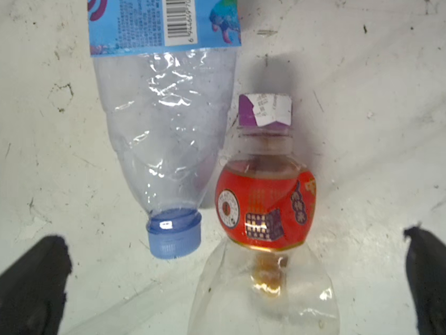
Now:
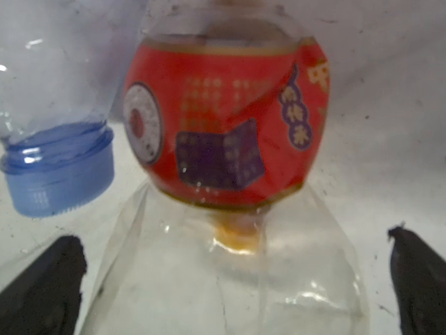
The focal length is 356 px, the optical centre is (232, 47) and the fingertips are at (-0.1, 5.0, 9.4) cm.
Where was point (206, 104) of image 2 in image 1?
[258, 200]
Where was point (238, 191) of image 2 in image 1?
[272, 241]
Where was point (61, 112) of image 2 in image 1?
[178, 201]
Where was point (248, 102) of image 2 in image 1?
[276, 199]
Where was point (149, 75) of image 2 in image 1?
[232, 186]
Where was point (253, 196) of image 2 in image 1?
[279, 244]
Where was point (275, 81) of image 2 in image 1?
[288, 190]
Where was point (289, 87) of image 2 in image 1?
[295, 192]
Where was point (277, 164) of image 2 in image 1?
[290, 230]
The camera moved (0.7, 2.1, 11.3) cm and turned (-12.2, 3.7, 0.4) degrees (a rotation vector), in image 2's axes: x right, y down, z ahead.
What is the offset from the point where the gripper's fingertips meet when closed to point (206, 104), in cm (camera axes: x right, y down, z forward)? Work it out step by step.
Match in image 1: (258, 200)
Lens distortion: small
Without the rotation = (258, 200) rotated by (12.2, -3.7, -0.4) degrees = (235, 116)
Parallax in x = 235 - 206 = 29 px
Pixels from centre = 235 - 232 = 3 px
Depth = (focal length × move right - pixels from centre × move ahead) / parallax = (356 × 0.7 - 3 × 11.3) / 29 = (249.2 - 33.9) / 29 = 215.3 / 29 = 7.4 cm
Right of the camera = (x - centre x) × depth / focal length = (206 - 232) × 7.4 / 356 = -0.5 cm
Down from the camera = (y - centre y) × depth / focal length = (104 - 47) × 7.4 / 356 = 1.2 cm
Offset = (right, down, depth) - fingertips = (-0.5, 1.2, 7.4) - (-0.1, 5.0, 9.4) = (-0.4, -3.8, -2.0) cm
Between the fingers? no
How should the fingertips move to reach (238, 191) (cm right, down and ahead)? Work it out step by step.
Match in image 1: (272, 241)
Lens distortion: small, but non-square pixels can throw off triangulation
Depth by eye ≈ 7.8 cm
Right of the camera ≈ 0.1 cm
Down from the camera ≈ 2.9 cm
Offset = (right, down, depth) - fingertips = (0.1, 2.9, 7.8) - (-0.1, 5.0, 9.4) = (0.2, -2.1, -1.6) cm
Between the fingers? no
